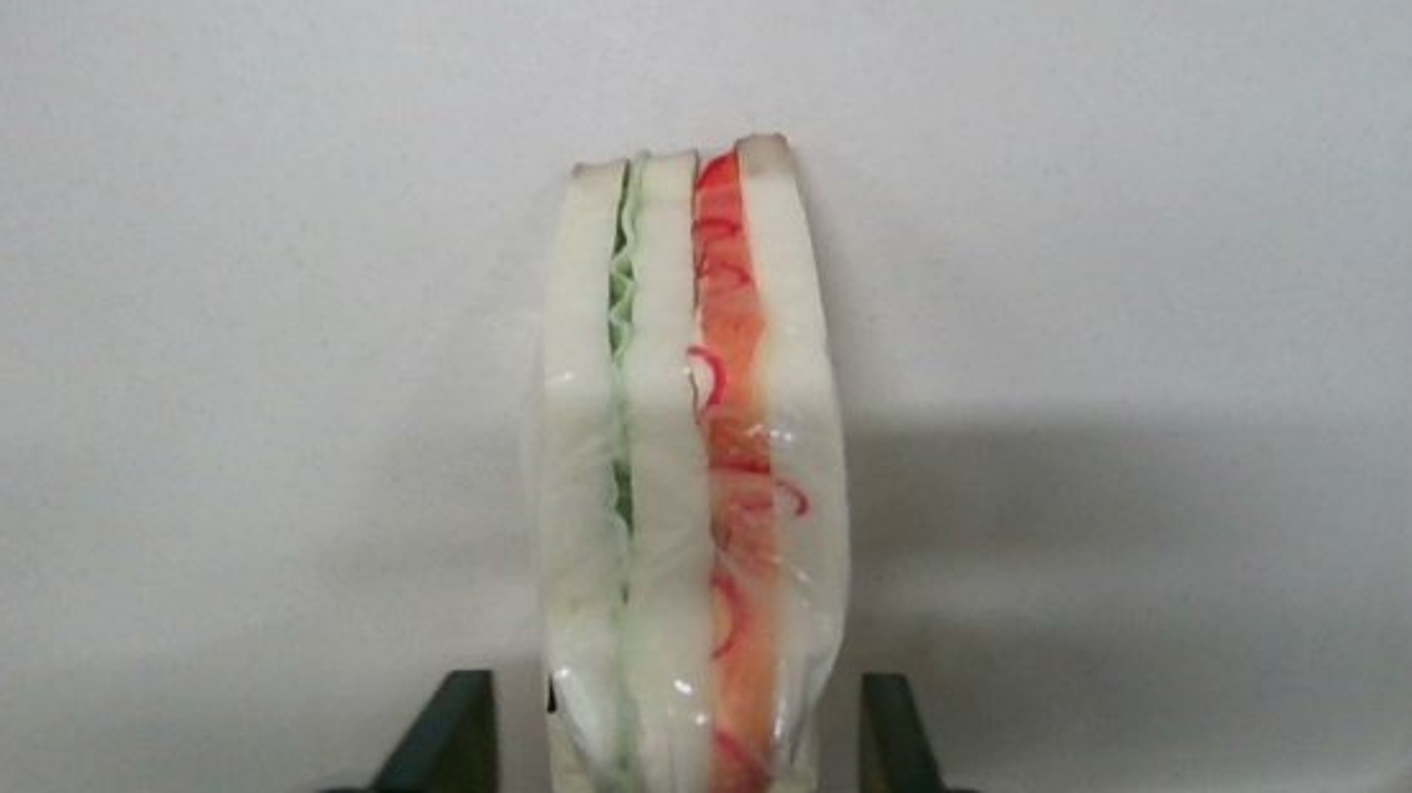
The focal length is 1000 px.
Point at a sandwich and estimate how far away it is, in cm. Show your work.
Location: (689, 489)
Endpoints: (541, 579), (847, 560)
Size in the image = sqrt((847 - 541)^2 + (579 - 560)^2) = 307 px
Actual size ≈ 4.6 cm
Distance = focal length * actual size / size in the image = 1000 * 4.6 / 307 = 15.0 cm
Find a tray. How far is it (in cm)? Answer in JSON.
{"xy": [315, 154], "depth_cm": 20.8}
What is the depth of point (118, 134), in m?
0.21
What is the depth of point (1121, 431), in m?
0.22
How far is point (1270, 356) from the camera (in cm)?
22.2
